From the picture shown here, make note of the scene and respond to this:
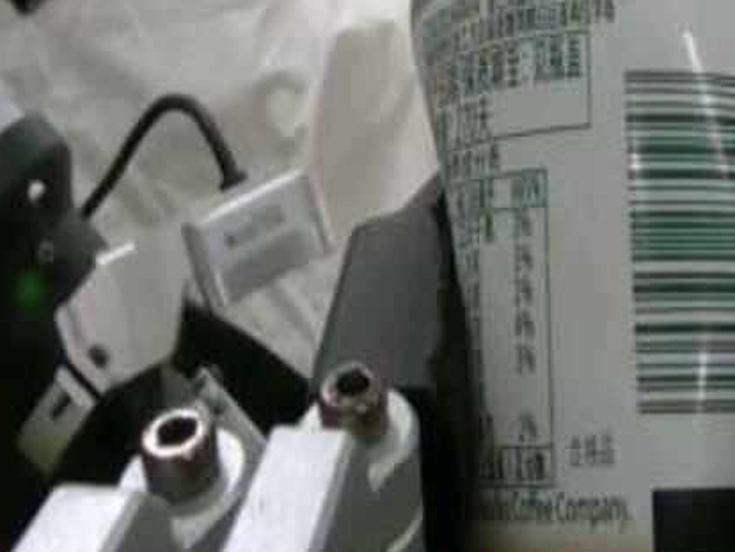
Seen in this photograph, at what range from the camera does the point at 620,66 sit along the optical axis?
9.1cm

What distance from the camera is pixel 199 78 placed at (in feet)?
1.731

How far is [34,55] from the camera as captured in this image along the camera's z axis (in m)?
0.538

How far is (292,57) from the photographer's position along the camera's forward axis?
1.715 ft

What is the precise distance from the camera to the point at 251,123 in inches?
20.72

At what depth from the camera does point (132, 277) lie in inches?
10.40

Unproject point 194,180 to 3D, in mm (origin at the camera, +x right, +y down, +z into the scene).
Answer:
(-99, -43, 538)

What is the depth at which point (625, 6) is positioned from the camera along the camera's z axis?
90 millimetres

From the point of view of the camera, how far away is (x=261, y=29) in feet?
1.747

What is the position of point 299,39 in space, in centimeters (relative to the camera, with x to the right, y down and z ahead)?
(-3.8, -10.6, 52.6)

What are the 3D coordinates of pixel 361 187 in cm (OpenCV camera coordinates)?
(-0.2, -4.2, 54.6)

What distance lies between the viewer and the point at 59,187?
279 millimetres
